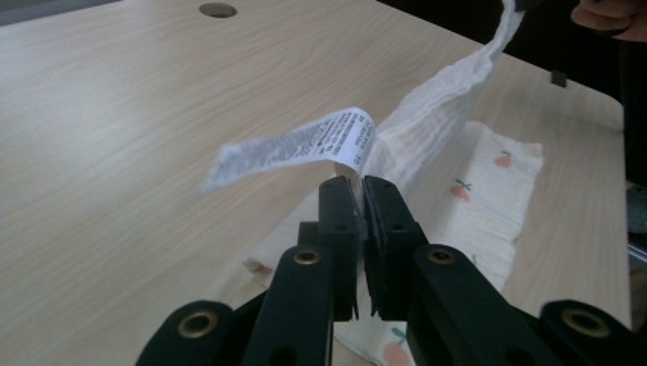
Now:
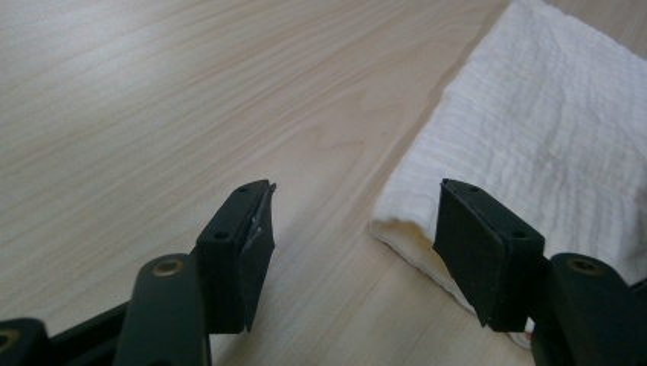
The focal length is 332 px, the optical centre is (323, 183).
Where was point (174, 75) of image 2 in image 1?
[174, 160]
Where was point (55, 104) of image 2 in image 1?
[100, 187]
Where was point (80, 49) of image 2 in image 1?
[112, 151]
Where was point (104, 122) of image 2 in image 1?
[131, 195]
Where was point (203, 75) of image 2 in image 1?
[194, 158]
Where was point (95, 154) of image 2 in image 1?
[127, 216]
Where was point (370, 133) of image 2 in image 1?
[308, 184]
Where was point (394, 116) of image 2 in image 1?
[325, 171]
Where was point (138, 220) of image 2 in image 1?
[157, 253]
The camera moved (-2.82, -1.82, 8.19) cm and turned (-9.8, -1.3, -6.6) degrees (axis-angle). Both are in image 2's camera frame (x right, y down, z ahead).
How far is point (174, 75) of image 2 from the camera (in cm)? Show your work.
Same point in image 1: (174, 160)
Lens distortion: small
With the camera's turn undone = (174, 160) rotated by (9.8, 1.3, 6.6) degrees = (185, 85)
Parallax in x = 185 - 174 = 11 px
Pixels from centre = 185 - 323 = -138 px
Depth = (focal length * move right - pixels from centre * move ahead) / parallax = (332 * (-2.82) - (-138) * 8.19) / 11 = (-936.24 - (-1130.22)) / 11 = 193.98 / 11 = 17.6 cm
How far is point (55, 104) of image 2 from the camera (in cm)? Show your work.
Same point in image 1: (100, 187)
Lens distortion: small
With the camera's turn undone = (100, 187) rotated by (9.8, 1.3, 6.6) degrees = (111, 105)
Parallax in x = 111 - 55 = 56 px
Pixels from centre = 111 - 323 = -212 px
Depth = (focal length * move right - pixels from centre * move ahead) / parallax = (332 * (-2.82) - (-212) * 8.19) / 56 = (-936.24 - (-1736.28)) / 56 = 800.04 / 56 = 14.3 cm
